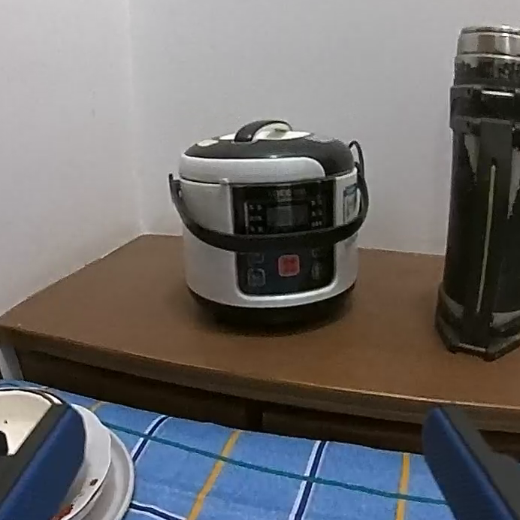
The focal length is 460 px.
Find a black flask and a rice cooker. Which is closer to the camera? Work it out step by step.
Black flask: pixel (504, 110), depth ~ 34.7 cm
Rice cooker: pixel (270, 201), depth ~ 45.3 cm
Comparison: 34.7 < 45.3
Answer: black flask
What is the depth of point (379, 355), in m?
0.464
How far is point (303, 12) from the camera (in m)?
0.652
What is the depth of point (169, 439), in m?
0.416
